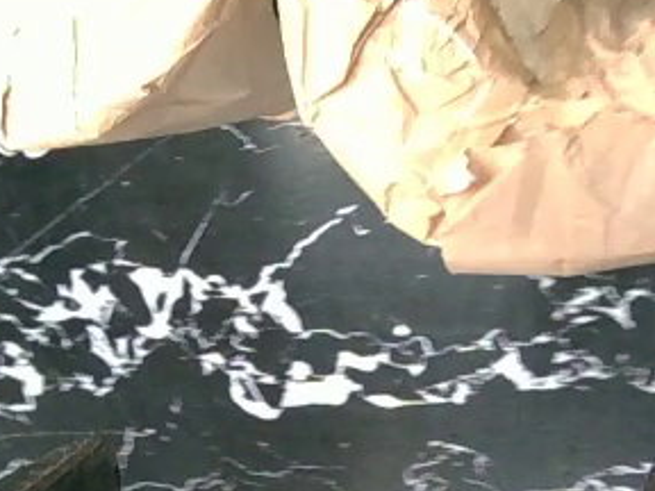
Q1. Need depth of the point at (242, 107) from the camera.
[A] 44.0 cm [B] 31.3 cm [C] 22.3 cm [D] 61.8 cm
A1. C

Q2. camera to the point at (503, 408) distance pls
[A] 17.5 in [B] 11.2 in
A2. B

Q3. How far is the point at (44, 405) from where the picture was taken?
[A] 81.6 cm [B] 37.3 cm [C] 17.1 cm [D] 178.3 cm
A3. B

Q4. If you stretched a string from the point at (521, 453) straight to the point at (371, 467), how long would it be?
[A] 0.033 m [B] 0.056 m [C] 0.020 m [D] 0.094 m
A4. B

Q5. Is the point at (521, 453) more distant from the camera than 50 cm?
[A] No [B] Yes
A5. A

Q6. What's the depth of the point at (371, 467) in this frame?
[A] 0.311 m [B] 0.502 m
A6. A

